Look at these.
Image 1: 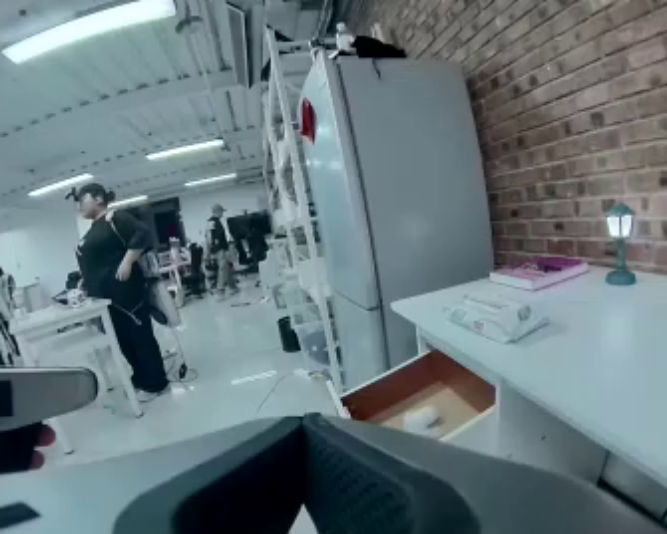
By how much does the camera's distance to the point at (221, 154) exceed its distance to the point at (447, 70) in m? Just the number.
2.83
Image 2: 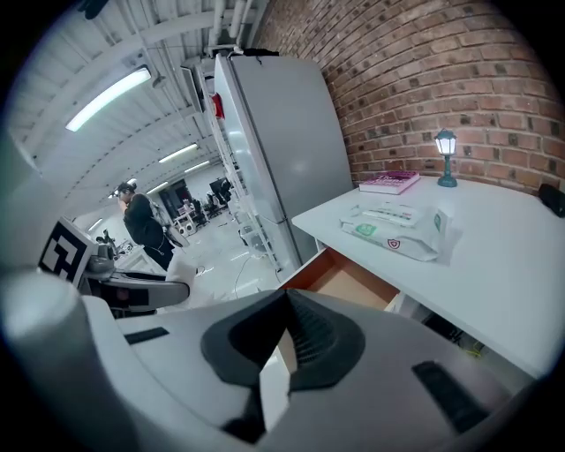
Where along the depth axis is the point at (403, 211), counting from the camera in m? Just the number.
0.19
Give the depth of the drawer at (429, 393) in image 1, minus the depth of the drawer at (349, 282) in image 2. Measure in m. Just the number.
0.35
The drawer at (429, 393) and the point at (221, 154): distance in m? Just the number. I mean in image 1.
3.98
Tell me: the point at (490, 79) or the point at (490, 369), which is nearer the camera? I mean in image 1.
point at (490, 369)
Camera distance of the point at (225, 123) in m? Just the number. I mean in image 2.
0.64
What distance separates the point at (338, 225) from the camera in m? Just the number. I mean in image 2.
0.31
